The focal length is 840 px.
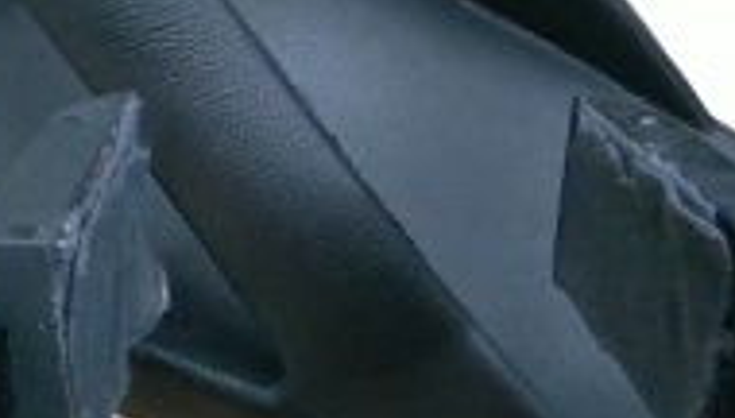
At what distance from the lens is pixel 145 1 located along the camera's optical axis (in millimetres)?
110

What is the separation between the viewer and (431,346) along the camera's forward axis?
4.71 inches

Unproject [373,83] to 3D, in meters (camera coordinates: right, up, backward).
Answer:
(0.001, 0.024, -0.160)

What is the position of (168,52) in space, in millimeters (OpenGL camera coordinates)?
(-27, 21, -111)

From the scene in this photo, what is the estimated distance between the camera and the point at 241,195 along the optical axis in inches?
4.46

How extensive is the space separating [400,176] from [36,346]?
0.093 meters

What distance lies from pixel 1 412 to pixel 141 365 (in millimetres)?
53

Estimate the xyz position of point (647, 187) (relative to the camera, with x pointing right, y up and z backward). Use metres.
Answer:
(0.028, 0.002, -0.088)

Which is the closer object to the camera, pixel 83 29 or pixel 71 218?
pixel 71 218

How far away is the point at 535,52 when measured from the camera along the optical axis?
0.171m

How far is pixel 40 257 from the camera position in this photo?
2.68 inches

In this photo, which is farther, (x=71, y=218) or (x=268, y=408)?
(x=268, y=408)

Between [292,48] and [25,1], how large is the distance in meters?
0.057

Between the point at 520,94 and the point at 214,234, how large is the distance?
0.076m

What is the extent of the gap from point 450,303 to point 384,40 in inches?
2.52

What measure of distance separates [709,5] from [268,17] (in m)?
0.130

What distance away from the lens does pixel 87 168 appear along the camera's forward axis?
0.079 metres

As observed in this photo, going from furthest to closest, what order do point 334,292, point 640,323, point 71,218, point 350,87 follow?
point 350,87 → point 334,292 → point 640,323 → point 71,218

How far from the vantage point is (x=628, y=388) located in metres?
0.136

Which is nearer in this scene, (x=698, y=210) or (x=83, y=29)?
(x=698, y=210)

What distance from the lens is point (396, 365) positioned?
121mm

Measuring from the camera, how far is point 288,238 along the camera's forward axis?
0.114 metres

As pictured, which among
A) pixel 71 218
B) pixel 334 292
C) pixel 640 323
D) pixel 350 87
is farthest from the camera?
pixel 350 87
